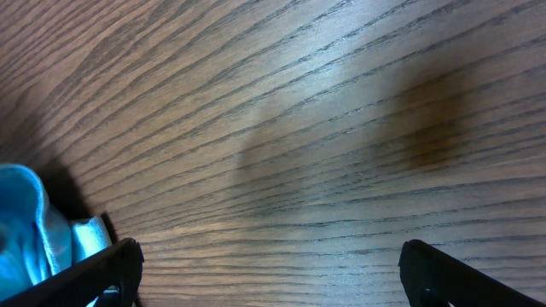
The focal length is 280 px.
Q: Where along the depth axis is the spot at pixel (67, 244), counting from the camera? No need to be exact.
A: 19 cm
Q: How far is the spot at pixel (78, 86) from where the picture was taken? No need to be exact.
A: 17 cm
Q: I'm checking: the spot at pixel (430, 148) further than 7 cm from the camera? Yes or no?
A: Yes
